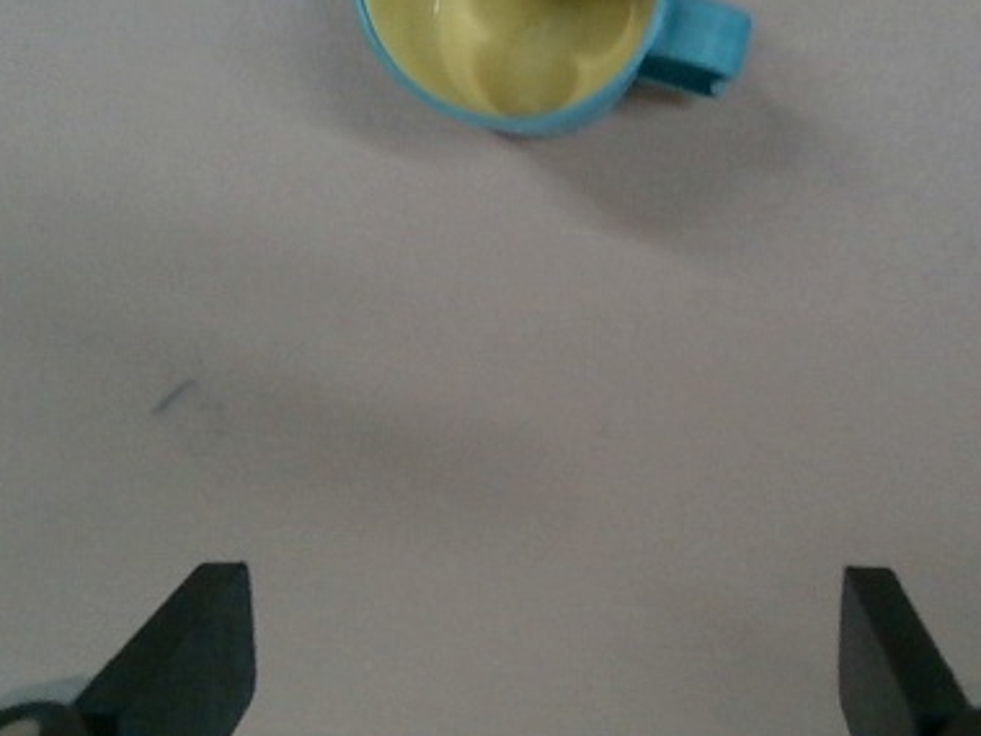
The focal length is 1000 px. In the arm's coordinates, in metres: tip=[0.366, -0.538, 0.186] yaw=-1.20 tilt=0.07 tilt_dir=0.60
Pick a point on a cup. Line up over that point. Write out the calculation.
Cup: at (517, 1)
Where the gripper would land: (591, 407)
Offset right in the picture ~ -0.021 m
Offset up in the picture ~ 0.144 m
Picture right, in the arm's axes = (cos(yaw), sin(yaw)) = (cos(-1.20), sin(-1.20)) = (0.362, -0.932)
Picture up, in the arm's axes = (-sin(yaw), cos(yaw)) = (0.932, 0.362)
Move = offset right * picture right + offset up * picture up = -0.021 * (0.362, -0.932) + 0.144 * (0.932, 0.362) = (0.127, 0.072) m
Target = tip + move = (0.366, -0.538) + (0.127, 0.072) = (0.493, -0.466) m
Distance to move = sqrt(0.127**2 + 0.072**2) = 0.146 m
Lined up before the move (within 0.02 m)? 0.146 >= 0.02, so no
